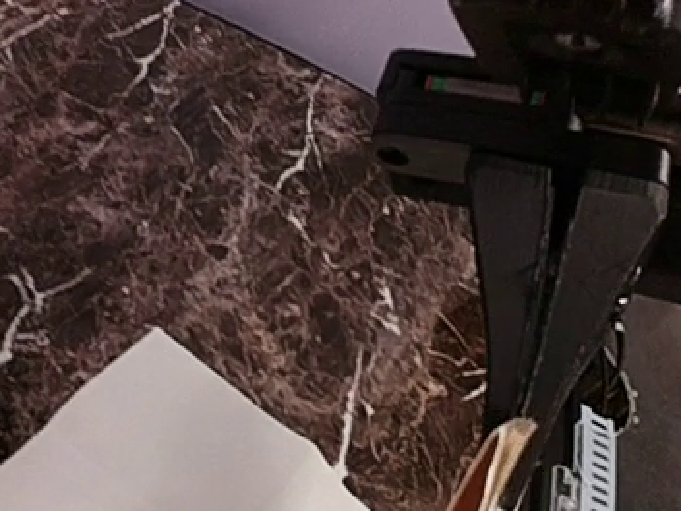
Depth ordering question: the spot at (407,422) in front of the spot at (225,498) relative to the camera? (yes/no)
no
